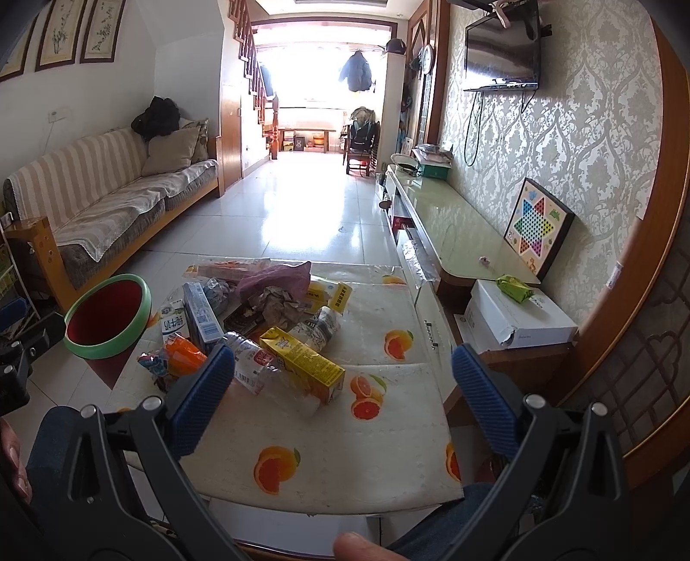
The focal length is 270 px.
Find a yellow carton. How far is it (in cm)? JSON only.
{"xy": [315, 373], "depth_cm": 32.2}
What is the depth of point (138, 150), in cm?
151.5
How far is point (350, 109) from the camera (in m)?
3.87
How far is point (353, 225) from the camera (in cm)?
191.0
